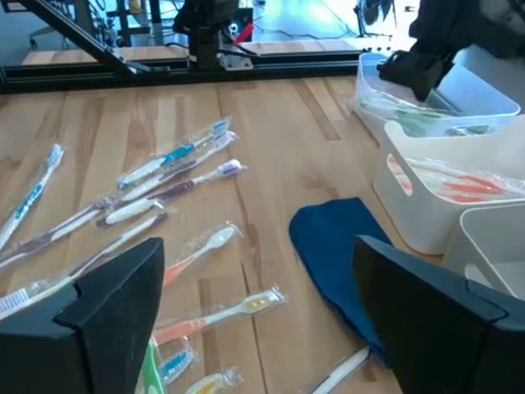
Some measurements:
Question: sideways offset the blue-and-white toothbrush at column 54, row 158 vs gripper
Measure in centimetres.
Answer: Left 24.6 centimetres.

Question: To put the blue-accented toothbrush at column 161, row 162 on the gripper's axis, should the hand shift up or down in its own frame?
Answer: Down.

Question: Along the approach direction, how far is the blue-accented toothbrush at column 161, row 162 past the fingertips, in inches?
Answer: ~14.1 inches.

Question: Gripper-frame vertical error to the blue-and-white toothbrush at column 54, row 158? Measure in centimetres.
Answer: Down 6.4 centimetres.

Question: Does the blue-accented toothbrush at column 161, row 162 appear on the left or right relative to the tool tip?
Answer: Left.

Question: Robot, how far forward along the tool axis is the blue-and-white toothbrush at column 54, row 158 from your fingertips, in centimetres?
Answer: ~35.5 centimetres.

